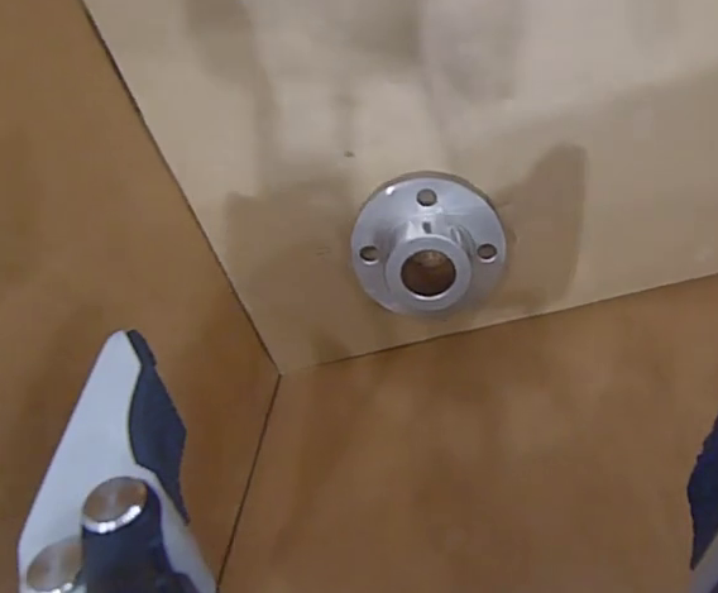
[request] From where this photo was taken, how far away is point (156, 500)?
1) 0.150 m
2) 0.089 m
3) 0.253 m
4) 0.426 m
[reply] 2) 0.089 m
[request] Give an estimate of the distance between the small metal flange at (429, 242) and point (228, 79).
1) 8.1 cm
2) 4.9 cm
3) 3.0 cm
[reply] 1) 8.1 cm
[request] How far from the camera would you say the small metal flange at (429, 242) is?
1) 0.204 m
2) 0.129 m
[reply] 1) 0.204 m
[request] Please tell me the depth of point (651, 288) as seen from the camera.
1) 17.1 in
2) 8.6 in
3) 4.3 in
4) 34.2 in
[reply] 2) 8.6 in
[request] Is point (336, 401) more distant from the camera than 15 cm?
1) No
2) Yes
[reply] 2) Yes
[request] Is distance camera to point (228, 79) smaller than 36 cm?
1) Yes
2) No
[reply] 1) Yes
